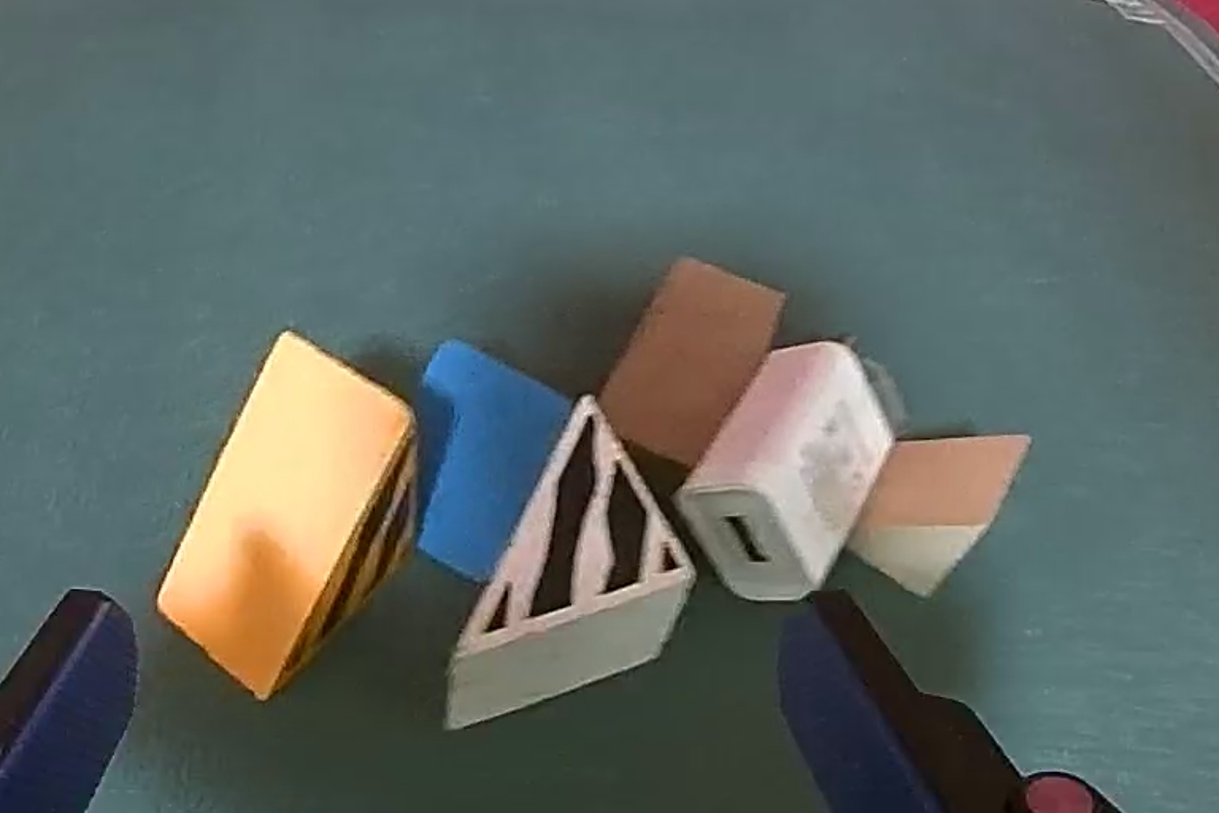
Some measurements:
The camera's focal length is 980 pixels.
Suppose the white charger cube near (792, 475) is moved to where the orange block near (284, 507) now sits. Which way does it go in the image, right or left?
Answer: left
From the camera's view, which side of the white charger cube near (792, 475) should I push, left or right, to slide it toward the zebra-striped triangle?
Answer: right
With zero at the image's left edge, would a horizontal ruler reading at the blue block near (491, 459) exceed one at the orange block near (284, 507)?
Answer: yes
